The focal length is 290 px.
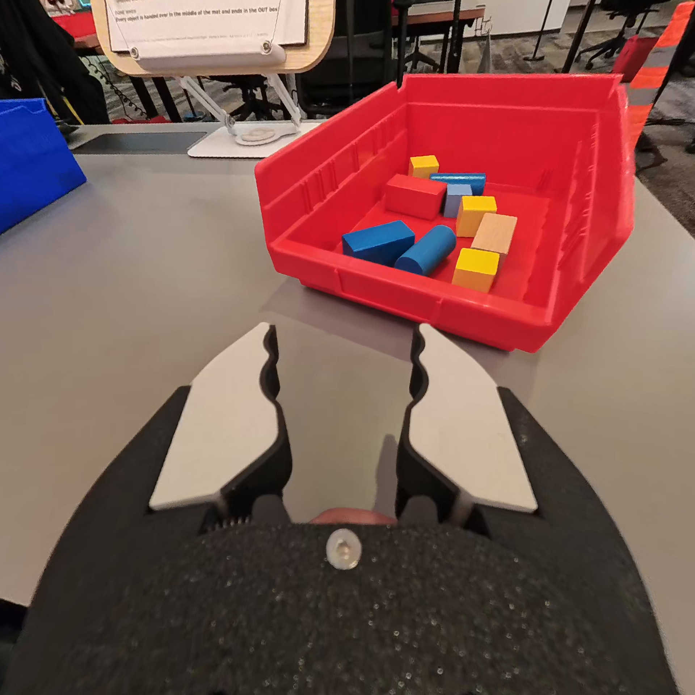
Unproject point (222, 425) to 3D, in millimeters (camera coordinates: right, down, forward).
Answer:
(-33, 20, 76)

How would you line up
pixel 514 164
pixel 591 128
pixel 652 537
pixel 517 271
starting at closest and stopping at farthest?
pixel 652 537 → pixel 517 271 → pixel 591 128 → pixel 514 164

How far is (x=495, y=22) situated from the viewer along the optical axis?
440.8 cm

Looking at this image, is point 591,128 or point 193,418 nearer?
point 193,418

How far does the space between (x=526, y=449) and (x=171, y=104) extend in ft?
11.42

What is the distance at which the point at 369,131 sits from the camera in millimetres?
302

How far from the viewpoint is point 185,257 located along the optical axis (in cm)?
32.2

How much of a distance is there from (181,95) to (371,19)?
3557 millimetres

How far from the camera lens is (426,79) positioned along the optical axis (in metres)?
0.33

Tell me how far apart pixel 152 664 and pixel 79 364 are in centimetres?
27.8

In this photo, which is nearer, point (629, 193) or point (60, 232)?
point (629, 193)

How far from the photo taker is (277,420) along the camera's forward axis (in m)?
0.08

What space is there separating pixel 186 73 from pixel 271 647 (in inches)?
23.58

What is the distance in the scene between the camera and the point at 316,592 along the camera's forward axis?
44 millimetres

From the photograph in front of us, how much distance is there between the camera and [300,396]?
0.20 meters

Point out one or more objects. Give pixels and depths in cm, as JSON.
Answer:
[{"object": "red bin", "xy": [413, 297], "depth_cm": 19.4}, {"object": "blue bin", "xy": [34, 158], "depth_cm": 40.0}, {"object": "table", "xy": [150, 263], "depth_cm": 31.9}, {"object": "paper sheet", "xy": [210, 34], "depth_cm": 37.5}]

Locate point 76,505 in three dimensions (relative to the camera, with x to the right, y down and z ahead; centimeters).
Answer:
(-15.8, 9.2, 17.0)

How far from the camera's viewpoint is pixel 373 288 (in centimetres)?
20.6
